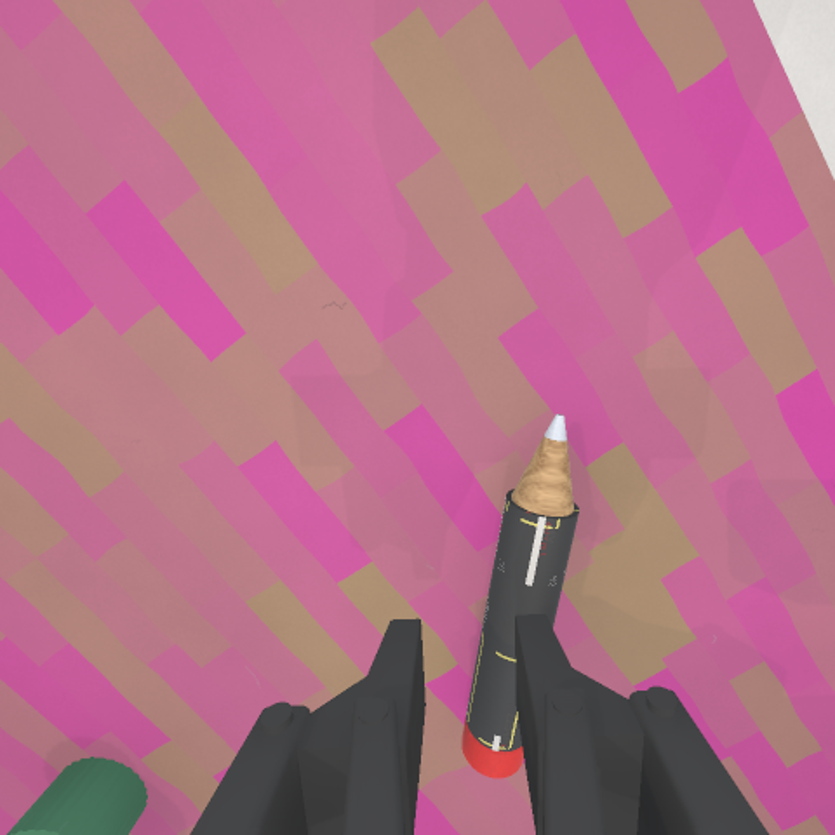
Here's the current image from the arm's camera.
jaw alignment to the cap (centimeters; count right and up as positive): [-10.9, -6.1]
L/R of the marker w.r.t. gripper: right
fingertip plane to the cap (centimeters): 1.9
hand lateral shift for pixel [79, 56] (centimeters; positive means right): -8.3
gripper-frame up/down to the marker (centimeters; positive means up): 1.0
